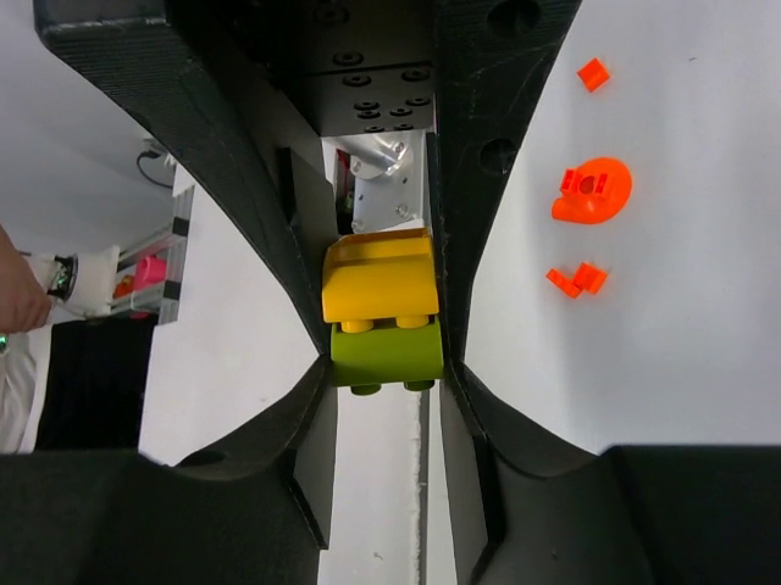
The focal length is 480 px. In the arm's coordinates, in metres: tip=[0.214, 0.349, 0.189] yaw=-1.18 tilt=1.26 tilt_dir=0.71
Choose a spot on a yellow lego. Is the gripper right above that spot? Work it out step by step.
Yellow lego: at (378, 274)
Going straight down, the gripper lands at: (620, 397)
Offset right in the picture ≈ 0.016 m (measured parallel to the ground, though from here the point appears left of the landing spot)
Offset up in the picture ≈ 0.023 m
Picture right, in the arm's axes = (cos(yaw), sin(yaw)) = (cos(-1.18), sin(-1.18)) = (0.381, -0.925)
Picture up, in the arm's axes = (-sin(yaw), cos(yaw)) = (0.925, 0.381)
Move = offset right × picture right + offset up × picture up = 0.016 × (0.381, -0.925) + 0.023 × (0.925, 0.381) = (0.027, -0.006) m
Target = tip + move = (0.214, 0.349) + (0.027, -0.006) = (0.241, 0.343) m
Distance to move = √(0.027² + (-0.006)²) = 0.028 m
Lined up (within 0.02 m)? 0.028 ≥ 0.02, so no
